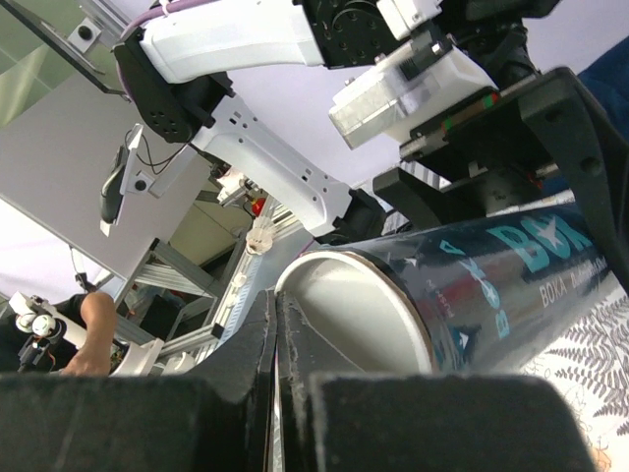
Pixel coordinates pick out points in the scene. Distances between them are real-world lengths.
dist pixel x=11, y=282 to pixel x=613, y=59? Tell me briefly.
I get 347.7 cm.
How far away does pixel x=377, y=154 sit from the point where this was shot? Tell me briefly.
It's roughly 84.4 cm from the lens.
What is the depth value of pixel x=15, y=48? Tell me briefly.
Looks like 274.6 cm.
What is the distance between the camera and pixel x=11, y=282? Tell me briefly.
Pixel x=11, y=282 sits about 286.0 cm away.
